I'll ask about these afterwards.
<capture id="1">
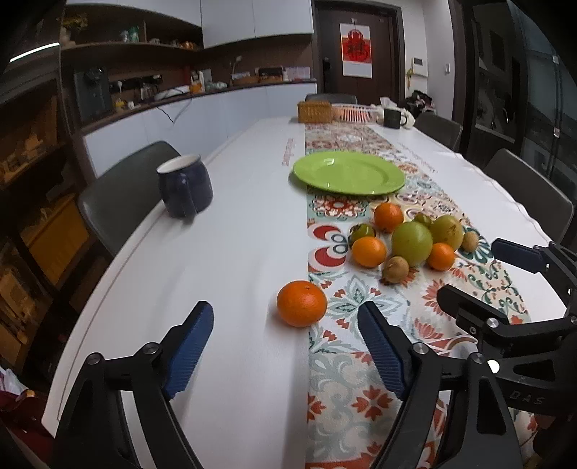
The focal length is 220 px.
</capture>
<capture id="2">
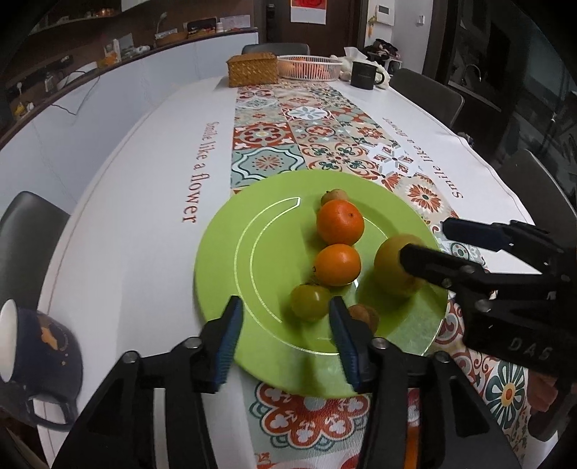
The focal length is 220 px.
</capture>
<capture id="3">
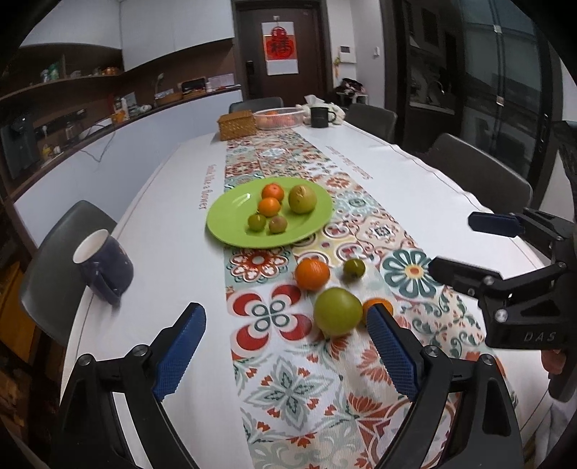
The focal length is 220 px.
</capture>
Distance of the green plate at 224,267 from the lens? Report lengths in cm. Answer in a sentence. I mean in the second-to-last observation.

Seen from the camera, the green plate at 224,267 lies at a depth of 17.1 centimeters.

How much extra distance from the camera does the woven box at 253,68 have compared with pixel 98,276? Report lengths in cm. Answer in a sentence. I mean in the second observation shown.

The depth of the woven box at 253,68 minus the depth of pixel 98,276 comes out to 33.4 centimeters.

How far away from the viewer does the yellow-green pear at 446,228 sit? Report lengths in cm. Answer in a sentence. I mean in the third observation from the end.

Along the camera's viewing axis, the yellow-green pear at 446,228 is 21.0 centimeters out.

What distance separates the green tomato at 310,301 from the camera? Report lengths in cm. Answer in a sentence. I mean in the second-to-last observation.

From where the picture was taken, the green tomato at 310,301 is about 14.1 centimeters away.

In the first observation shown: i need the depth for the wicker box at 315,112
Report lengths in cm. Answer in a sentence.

The image puts the wicker box at 315,112 at a depth of 86.8 centimeters.

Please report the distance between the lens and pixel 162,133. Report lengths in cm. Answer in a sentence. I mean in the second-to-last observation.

The depth at pixel 162,133 is 36.8 centimeters.

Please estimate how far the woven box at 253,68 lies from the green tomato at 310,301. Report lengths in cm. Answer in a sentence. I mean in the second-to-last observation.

In the real scene, the woven box at 253,68 and the green tomato at 310,301 are separated by 69.3 centimeters, point to point.

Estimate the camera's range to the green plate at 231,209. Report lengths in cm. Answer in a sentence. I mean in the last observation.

The z-distance from the camera to the green plate at 231,209 is 39.7 centimeters.

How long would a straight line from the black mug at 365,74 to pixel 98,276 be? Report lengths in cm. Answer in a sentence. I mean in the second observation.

A straight line from the black mug at 365,74 to pixel 98,276 would be 83.9 centimeters long.

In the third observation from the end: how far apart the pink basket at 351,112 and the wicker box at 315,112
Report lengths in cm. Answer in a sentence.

The wicker box at 315,112 lies at a distance from the pink basket at 351,112 of about 18.2 centimeters.

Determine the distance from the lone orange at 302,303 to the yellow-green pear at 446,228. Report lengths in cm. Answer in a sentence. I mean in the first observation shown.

Measured point to point, the lone orange at 302,303 and the yellow-green pear at 446,228 are 19.2 centimeters apart.

